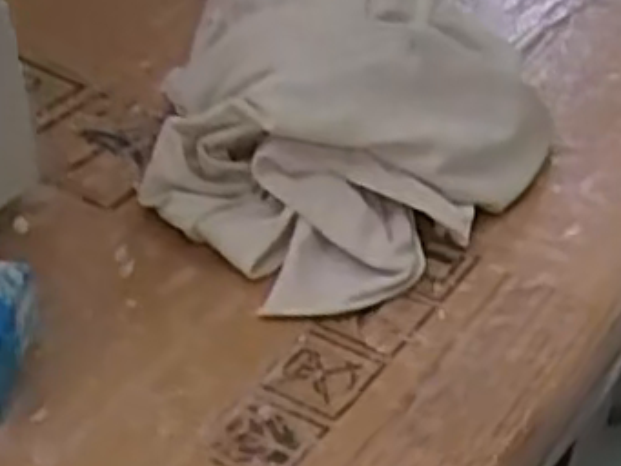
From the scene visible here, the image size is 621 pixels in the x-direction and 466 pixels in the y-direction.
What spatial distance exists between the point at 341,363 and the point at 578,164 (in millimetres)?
161

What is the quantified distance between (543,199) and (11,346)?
0.733 ft

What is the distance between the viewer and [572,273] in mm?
445

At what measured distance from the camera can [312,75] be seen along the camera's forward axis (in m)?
0.450

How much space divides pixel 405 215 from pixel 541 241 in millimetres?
59

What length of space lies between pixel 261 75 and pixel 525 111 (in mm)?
106

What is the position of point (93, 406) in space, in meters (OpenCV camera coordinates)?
(-0.069, 0.055, 0.380)

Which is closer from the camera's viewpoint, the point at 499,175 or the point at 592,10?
the point at 499,175

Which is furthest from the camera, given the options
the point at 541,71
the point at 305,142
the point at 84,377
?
the point at 541,71

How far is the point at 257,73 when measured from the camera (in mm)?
459

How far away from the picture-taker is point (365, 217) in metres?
0.445

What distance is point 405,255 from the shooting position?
1.433ft

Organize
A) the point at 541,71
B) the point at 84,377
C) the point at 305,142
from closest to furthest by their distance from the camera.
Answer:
the point at 84,377
the point at 305,142
the point at 541,71

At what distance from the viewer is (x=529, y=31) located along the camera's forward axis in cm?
60.3

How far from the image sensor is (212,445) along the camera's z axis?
0.372m

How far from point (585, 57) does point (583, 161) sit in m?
0.092

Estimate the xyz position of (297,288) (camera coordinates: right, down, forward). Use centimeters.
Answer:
(-0.4, 2.0, 42.4)

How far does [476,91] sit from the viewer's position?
18.09 inches

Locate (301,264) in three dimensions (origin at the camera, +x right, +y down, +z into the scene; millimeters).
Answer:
(-3, 12, 429)

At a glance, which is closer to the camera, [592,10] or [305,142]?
[305,142]

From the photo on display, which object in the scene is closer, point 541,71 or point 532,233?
point 532,233

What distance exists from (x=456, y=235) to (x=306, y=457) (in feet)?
0.400

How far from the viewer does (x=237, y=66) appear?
1.521ft
